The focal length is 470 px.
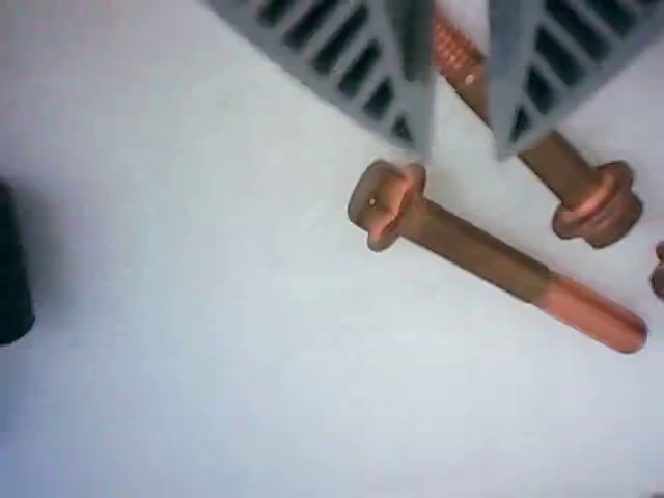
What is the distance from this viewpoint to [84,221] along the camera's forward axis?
0.807ft

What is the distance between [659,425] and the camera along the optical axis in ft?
0.628

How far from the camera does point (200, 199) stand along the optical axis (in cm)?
25.0
